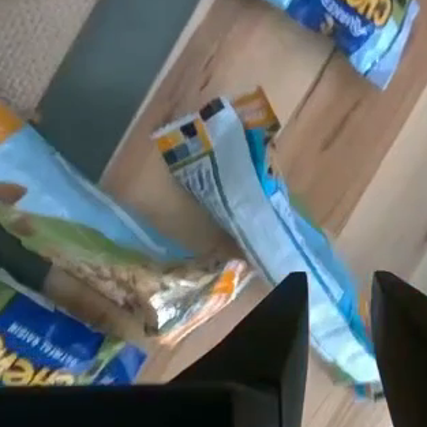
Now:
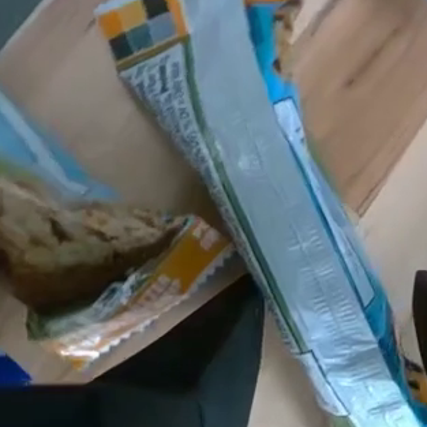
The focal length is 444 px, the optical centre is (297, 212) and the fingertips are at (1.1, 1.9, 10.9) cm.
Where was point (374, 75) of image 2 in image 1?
[343, 138]
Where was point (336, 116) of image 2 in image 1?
[316, 172]
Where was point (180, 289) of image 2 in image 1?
[226, 299]
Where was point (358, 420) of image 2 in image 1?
[341, 364]
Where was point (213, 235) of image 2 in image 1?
[241, 266]
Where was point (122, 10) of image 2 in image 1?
[168, 135]
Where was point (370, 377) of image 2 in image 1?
[343, 340]
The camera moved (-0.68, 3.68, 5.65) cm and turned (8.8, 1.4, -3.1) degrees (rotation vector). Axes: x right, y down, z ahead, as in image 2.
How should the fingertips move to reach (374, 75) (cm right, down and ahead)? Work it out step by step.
In image 1: (343, 138)
Lens distortion: small
With the camera's turn undone = (343, 138) rotated by (-8.8, -1.4, 3.1) degrees = (334, 209)
Disparity in y = 209 - 75 = 134 px
Pixels from centre = 209 - 212 = -3 px
Depth = (focal length · move down - pixels from centre · move ahead) / disparity = (444 · 3.68 - (-3) · 5.65) / 134 = (1633.92 - (-16.95)) / 134 = 1650.87 / 134 = 12.3 cm
Right of the camera = (x - centre x) · depth / focal length = (374 - 297) · 12.3 / 444 = 2.1 cm
Down from the camera = (y - centre y) · depth / focal length = (75 - 212) · 12.3 / 444 = -3.8 cm
From the fingertips = (right, down, depth) - fingertips = (2.1, -3.8, 12.3) - (1.1, 1.9, 10.9) = (1.0, -5.7, 1.4) cm
Is that point where the fingertips would close? no
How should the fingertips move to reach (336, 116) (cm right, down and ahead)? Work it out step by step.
In image 1: (316, 172)
Lens distortion: small
With the camera's turn undone = (316, 172) rotated by (-8.8, -1.4, 3.1) degrees = (305, 241)
Disparity in y = 241 - 116 = 125 px
Pixels from centre = 241 - 212 = 29 px
Depth = (focal length · move down - pixels from centre · move ahead) / disparity = (444 · 3.68 - 29 · 5.65) / 125 = (1633.92 - 163.85) / 125 = 1470.07 / 125 = 11.8 cm
Right of the camera = (x - centre x) · depth / focal length = (336 - 297) · 11.8 / 444 = 1.0 cm
Down from the camera = (y - centre y) · depth / focal length = (116 - 212) · 11.8 / 444 = -2.6 cm
From the fingertips = (right, down, depth) - fingertips = (1.0, -2.6, 11.8) - (1.1, 1.9, 10.9) = (-0.1, -4.5, 0.9) cm
Is that point where the fingertips would close? no
